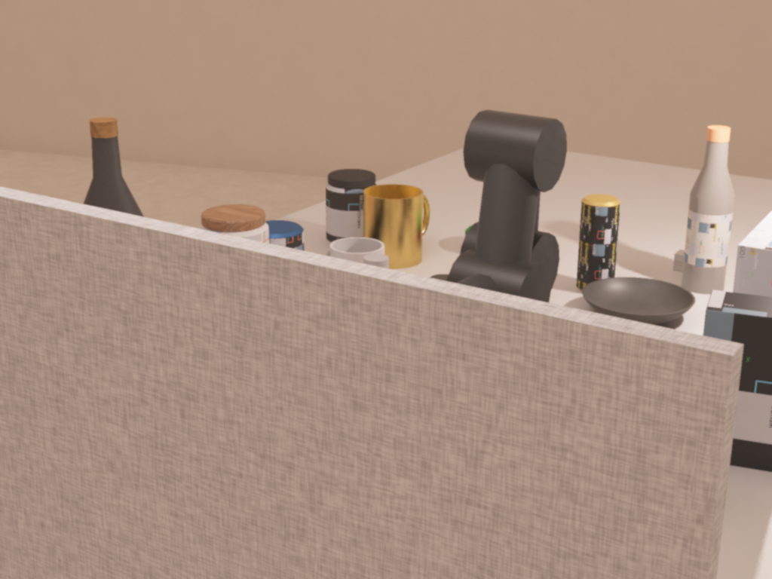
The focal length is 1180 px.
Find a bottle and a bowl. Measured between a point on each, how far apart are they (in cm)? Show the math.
Bottle: pixel (709, 219), depth ≈ 162.9 cm
Bowl: pixel (638, 298), depth ≈ 162.6 cm
Gap across the image ≈ 14.7 cm
Depth gap = 162.9 - 162.6 = 0.3 cm
Straight-line distance = sqrt(gap across the image^2 + depth gap^2) = sqrt(14.7^2 + 0.3^2) = 14.7 cm
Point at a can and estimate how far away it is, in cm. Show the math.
Position in the image: (597, 238)
Edges: (595, 281), (601, 194)
Apparent span = sqrt((601 - 595)^2 + (281 - 194)^2) = 87 px
True span ≈ 12.0 cm
Depth = focal length * true span / apparent span = 1180 * 12.0 / 87 = 162.8 cm
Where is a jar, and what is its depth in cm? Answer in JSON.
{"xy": [346, 202], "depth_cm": 182.8}
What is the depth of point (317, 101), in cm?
493.4
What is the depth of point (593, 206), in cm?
161.6
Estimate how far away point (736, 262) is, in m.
1.364
